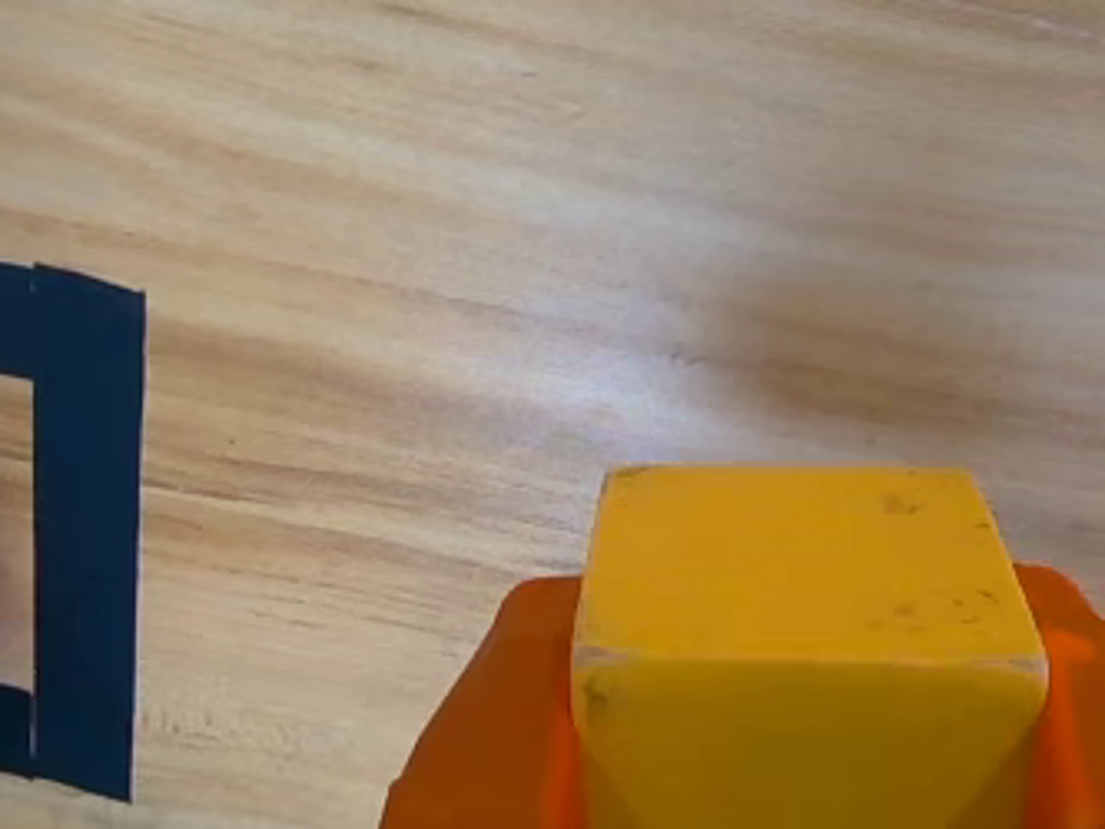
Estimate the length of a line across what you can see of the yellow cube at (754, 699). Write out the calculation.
True span ≈ 4.1 cm
Endpoints: (574, 698), (1042, 703)
Apparent span = √((1042 − 574)² + (703 − 698)²) = 468 px
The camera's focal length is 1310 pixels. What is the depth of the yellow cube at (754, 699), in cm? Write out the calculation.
Depth = focal length × true span / apparent span = 1310 × 4.1 / 468 = 11.5 cm
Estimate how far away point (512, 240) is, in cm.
21.2
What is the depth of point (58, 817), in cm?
25.9
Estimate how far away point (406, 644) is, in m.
0.24
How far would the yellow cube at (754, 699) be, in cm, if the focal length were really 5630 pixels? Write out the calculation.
Depth = focal length × true span / apparent span = 5630 × 4.1 / 468 = 49.3 cm
